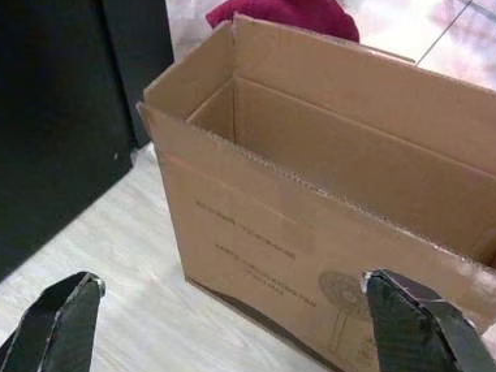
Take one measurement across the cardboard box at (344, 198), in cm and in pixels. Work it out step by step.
Actual size ≈ 39.0 cm
Endpoints: (298, 341), (389, 59)
Size in the image = √((389 − 298)² + (341 − 59)²) = 296 px
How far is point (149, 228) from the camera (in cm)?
94.9
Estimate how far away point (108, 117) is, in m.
0.932
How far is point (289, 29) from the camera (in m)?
0.622
